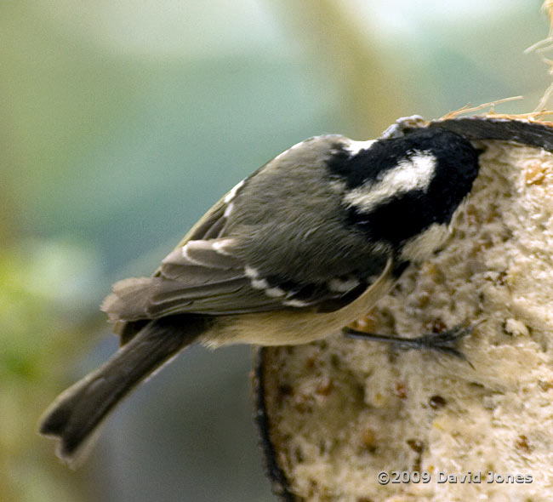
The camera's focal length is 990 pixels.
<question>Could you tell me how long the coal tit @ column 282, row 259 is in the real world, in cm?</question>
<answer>approximately 9.9 cm</answer>
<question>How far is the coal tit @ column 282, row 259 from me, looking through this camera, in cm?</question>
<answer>approximately 18.9 cm</answer>
